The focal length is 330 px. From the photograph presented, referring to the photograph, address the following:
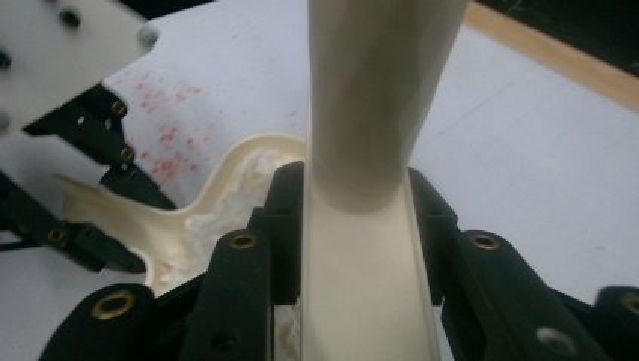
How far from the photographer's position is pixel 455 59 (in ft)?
0.995

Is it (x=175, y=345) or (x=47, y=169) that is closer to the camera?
(x=175, y=345)

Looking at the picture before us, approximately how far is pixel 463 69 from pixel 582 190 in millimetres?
139

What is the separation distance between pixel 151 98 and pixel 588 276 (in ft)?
1.034

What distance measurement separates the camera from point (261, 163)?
19.9cm

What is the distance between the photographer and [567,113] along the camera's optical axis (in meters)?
0.266

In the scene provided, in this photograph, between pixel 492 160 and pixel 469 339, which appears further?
pixel 492 160

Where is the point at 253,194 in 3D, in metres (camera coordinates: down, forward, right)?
(0.008, 0.190, -0.037)

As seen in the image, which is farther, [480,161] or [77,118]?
[480,161]

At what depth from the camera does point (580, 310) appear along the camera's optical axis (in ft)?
0.205

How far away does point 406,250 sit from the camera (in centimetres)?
7.6

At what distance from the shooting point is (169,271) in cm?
17.4

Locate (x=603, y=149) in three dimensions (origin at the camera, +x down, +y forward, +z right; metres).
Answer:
(-0.024, 0.243, 0.214)

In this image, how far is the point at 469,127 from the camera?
0.251 metres

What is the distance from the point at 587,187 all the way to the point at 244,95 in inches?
10.07

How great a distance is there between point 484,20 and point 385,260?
394 millimetres

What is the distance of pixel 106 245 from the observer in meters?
0.152

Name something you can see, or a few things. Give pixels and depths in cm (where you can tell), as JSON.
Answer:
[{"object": "dustpan", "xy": [226, 176], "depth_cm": 19.5}, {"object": "brush handle", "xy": [377, 97]}]
